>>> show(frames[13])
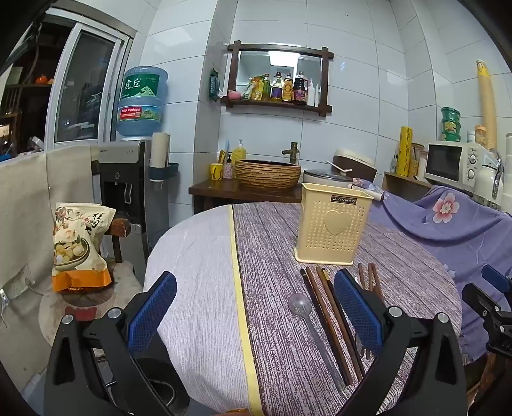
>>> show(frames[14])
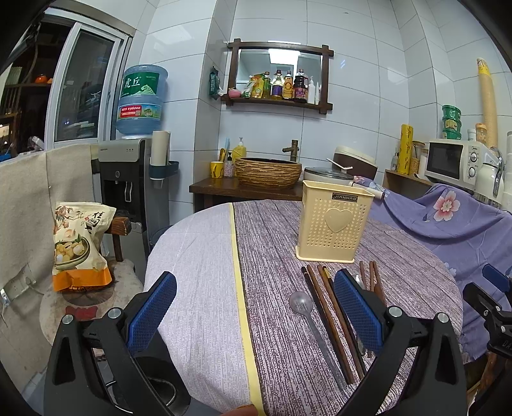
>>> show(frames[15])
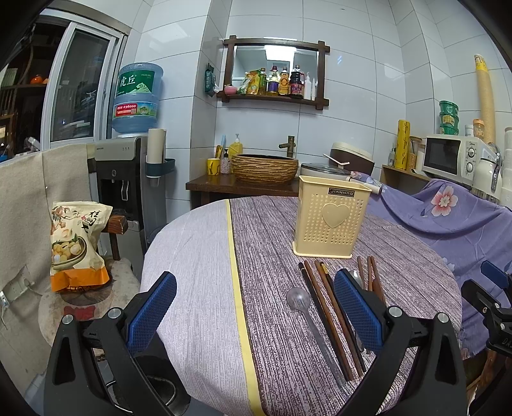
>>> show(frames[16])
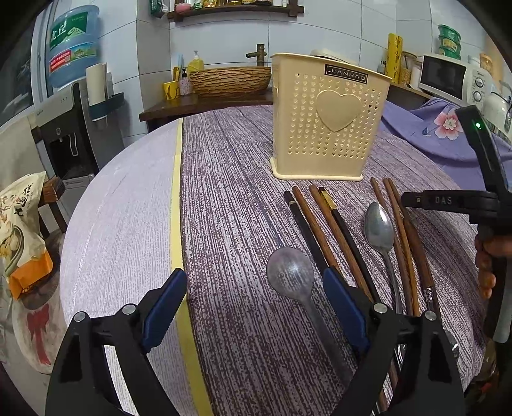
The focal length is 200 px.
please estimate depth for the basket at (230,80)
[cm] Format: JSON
{"value_cm": 64.4}
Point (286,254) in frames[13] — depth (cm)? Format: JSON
{"value_cm": 42.5}
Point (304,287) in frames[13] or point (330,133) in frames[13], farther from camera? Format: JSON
{"value": "point (330,133) in frames[13]"}
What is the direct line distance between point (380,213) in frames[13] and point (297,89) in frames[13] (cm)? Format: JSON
{"value_cm": 91.6}
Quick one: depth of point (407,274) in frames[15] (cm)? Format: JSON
{"value_cm": 31.6}
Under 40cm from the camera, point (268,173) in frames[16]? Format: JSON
{"value": true}
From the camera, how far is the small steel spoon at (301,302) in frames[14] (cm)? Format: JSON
{"value_cm": 26.6}
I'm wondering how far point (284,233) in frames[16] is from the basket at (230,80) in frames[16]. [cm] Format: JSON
{"value_cm": 73.2}
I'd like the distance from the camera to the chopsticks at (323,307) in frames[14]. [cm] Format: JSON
{"value_cm": 26.2}
